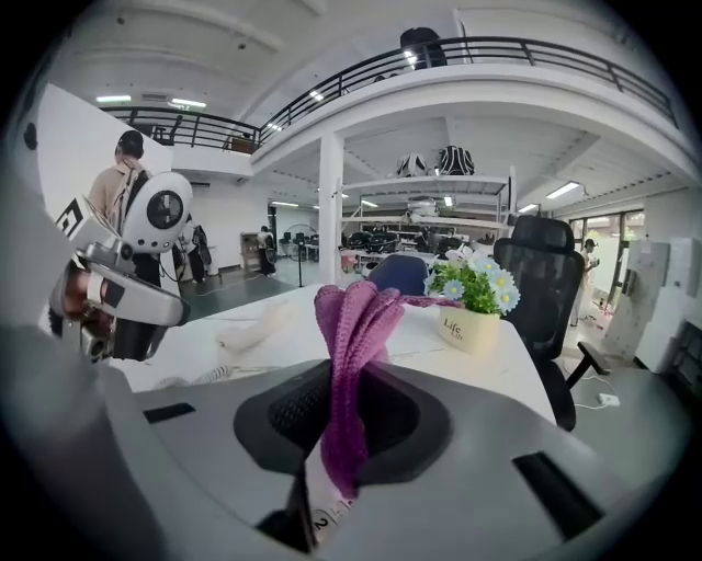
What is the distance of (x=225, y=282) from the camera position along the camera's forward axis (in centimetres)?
332.2

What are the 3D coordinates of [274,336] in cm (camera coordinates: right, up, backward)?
(-15.0, -11.9, -30.8)

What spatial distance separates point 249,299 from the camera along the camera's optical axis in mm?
2534

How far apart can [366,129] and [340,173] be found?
0.68m

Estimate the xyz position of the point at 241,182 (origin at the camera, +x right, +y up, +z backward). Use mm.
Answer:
(-2919, 2612, -3685)

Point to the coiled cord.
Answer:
(185, 377)

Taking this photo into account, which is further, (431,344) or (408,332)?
(408,332)

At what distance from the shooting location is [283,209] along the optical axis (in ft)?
15.77

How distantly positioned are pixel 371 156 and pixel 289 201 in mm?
3057

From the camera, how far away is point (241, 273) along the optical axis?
13.546 feet

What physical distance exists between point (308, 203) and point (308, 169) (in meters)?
1.67

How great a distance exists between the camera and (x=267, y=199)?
14.765 ft

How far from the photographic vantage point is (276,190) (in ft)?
15.00

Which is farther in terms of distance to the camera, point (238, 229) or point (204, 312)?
point (238, 229)

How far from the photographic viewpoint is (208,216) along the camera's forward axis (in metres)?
3.36

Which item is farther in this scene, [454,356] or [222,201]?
[222,201]

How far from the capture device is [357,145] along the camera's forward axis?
97.23 inches

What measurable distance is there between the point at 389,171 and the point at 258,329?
4.42 m
